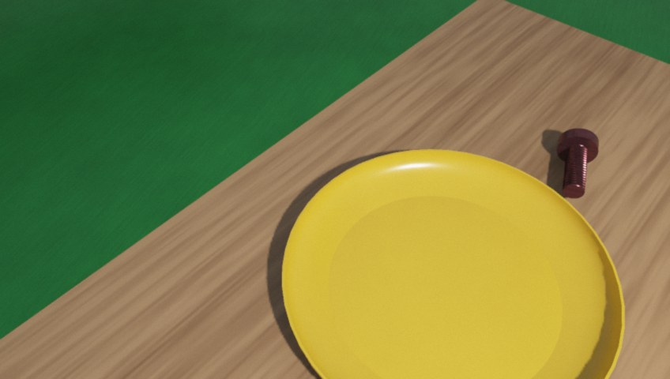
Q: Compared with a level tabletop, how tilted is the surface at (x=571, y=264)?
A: 23 deg
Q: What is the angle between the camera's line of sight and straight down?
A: 40 deg
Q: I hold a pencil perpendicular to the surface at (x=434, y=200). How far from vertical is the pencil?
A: 0 deg
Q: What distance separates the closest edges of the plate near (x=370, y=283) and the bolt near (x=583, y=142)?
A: 1.3 centimeters
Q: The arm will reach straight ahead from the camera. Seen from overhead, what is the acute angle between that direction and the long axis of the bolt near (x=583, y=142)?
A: 22 deg
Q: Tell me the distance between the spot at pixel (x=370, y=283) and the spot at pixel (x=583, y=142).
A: 15.5 centimeters
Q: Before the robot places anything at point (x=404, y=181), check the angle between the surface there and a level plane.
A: 24 deg
